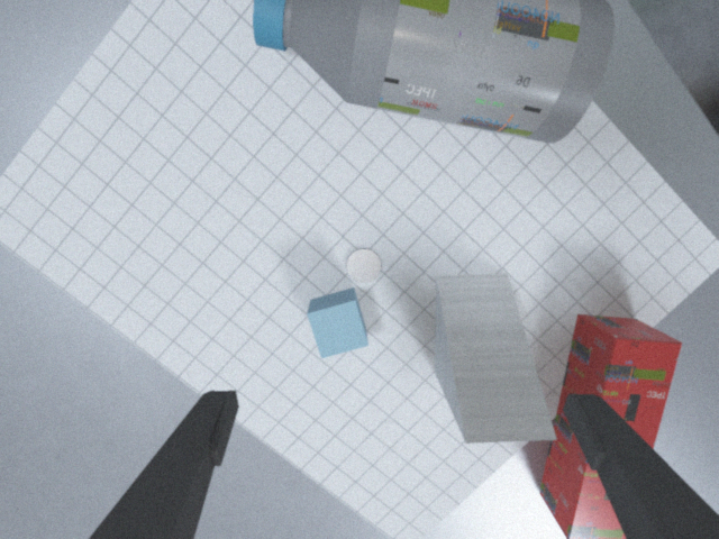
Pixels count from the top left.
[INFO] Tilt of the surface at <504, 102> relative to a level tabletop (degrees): 45
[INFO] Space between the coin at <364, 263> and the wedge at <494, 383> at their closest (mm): 34
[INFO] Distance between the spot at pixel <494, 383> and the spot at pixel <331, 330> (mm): 90
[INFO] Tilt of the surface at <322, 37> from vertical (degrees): 47
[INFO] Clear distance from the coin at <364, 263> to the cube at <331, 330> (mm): 4
